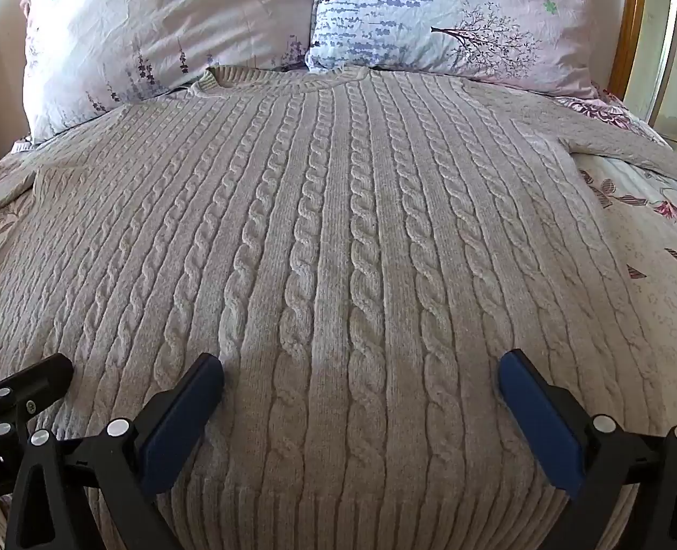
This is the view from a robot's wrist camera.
- is the spot at (477, 267) further away than 0.09 m from cam
- Yes.
- is the spot at (276, 267) further away than 0.1 m from cam
- Yes.
- is the spot at (646, 268) further away than 0.3 m from cam
- No.
- is the spot at (503, 14) further away than 0.18 m from cam
- Yes.
